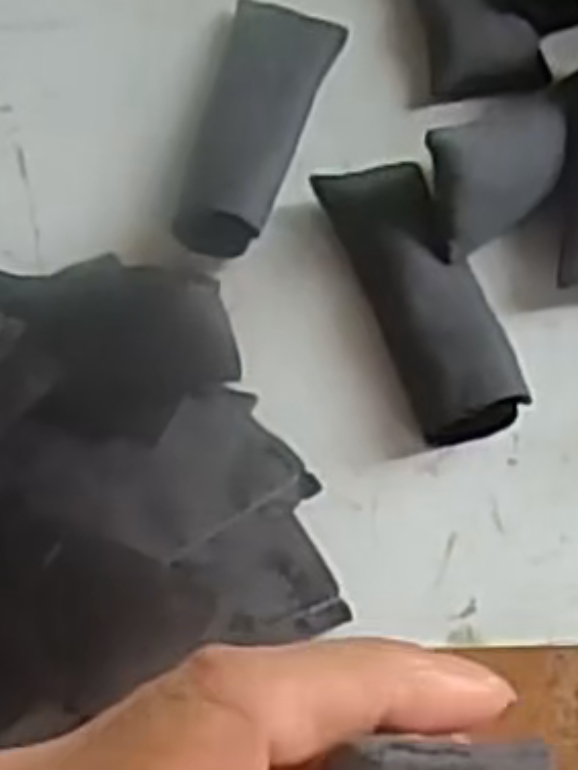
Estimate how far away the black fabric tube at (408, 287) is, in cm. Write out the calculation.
Opposite edges: (368, 169), (486, 437)
Actual size ≈ 9.8 cm
Size in the image = √((486 - 368)² + (437 - 169)²) = 293 px
Focal length ≈ 1350 px
Depth = focal length · actual size / size in the image = 1350 · 9.8 / 293 = 45.2 cm
